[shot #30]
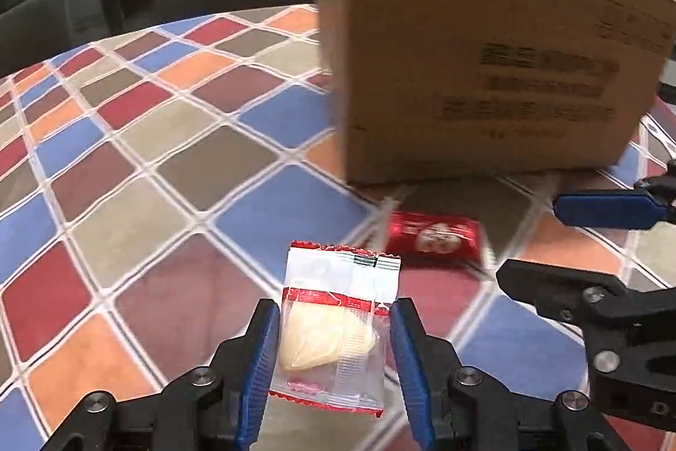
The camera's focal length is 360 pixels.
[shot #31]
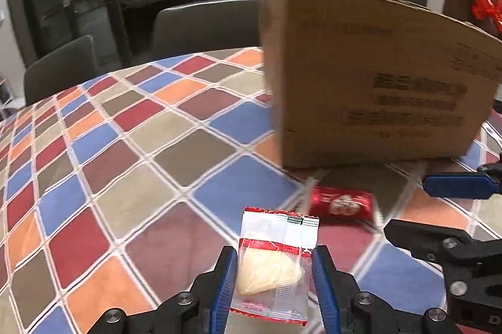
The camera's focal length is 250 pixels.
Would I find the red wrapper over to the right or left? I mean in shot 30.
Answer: Right.
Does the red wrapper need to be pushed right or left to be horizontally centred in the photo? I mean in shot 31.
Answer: Left.
